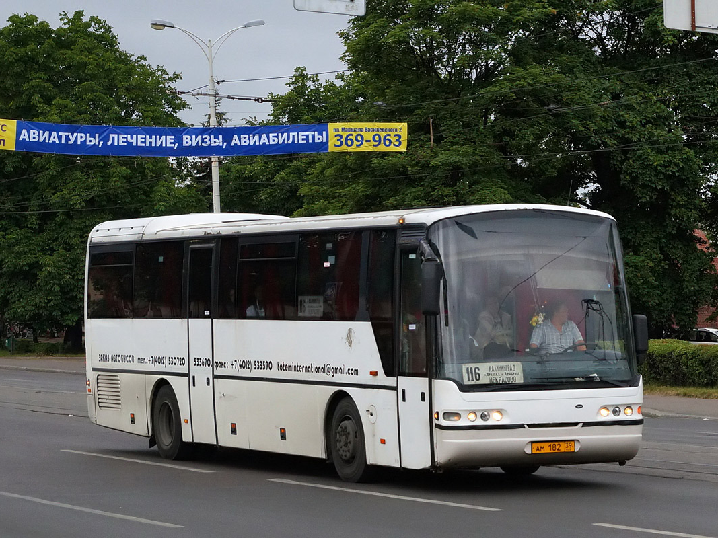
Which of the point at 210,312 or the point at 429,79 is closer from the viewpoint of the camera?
the point at 210,312

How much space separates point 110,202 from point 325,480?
144ft

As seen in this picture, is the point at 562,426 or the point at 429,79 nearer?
the point at 562,426

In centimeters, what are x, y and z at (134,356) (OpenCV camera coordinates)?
(-318, 124, 1780)

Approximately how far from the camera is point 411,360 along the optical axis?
12.6 meters

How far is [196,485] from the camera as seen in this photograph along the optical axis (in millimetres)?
13863

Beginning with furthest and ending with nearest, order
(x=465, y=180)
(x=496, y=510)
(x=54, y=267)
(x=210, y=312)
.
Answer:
(x=54, y=267) > (x=465, y=180) > (x=210, y=312) > (x=496, y=510)

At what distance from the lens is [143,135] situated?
32936 mm

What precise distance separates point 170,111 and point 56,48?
7.21 meters

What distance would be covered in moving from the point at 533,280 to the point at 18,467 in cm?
733

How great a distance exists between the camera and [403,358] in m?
12.8

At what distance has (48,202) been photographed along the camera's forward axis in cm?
5659

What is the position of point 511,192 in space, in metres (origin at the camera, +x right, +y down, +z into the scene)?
(4.96, -2.49, 40.70)

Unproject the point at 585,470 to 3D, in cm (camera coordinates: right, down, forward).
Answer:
(267, 238, 1474)

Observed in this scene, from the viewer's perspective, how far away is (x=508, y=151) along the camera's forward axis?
4192 cm

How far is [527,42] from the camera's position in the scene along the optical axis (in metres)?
41.8

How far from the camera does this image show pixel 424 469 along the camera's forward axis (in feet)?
40.7

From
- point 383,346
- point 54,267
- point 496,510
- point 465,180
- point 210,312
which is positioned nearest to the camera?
point 496,510

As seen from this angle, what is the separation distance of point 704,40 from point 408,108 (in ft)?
33.5

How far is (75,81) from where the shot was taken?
57.4 m

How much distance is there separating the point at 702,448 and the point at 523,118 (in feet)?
82.7

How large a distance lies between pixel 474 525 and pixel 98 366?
987cm
